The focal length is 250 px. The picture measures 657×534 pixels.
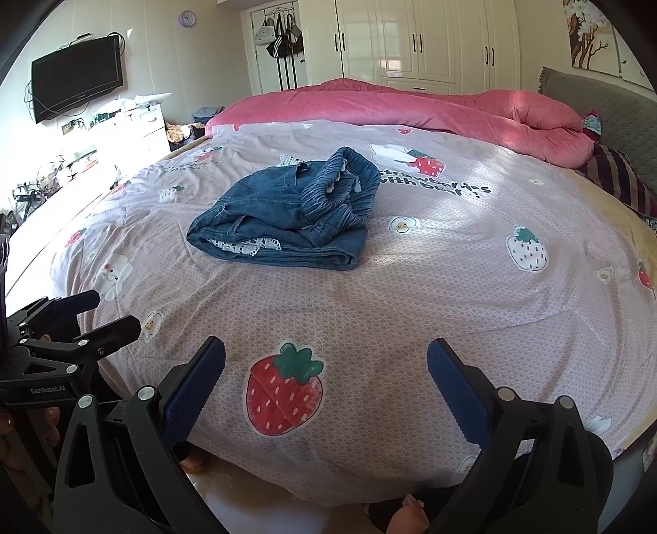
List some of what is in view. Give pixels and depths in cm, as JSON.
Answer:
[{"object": "gathered elastic waistband", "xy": [341, 181], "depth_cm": 25.2}]

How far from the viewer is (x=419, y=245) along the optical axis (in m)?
0.241

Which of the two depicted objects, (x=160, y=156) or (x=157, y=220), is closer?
(x=157, y=220)

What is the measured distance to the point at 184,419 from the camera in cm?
6.4

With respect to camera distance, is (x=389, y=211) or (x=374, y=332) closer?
(x=374, y=332)

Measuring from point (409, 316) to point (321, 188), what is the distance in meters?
0.132

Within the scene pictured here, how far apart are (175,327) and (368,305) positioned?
0.560 feet

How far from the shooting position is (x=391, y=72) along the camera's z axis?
76.38 inches

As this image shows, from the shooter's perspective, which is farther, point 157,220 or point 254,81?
point 254,81

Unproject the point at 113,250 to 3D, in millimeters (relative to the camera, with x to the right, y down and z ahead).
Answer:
(-334, -32, 290)

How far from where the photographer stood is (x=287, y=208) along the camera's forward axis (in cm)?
23.3

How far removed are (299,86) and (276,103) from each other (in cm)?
264.0

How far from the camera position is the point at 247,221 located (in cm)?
23.0

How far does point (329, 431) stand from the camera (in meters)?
0.138

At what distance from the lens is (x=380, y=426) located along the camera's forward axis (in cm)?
13.4

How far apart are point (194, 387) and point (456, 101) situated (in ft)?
4.236

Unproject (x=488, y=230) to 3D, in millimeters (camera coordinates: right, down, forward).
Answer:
(189, -47, 248)

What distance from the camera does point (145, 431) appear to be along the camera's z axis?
4.5 cm
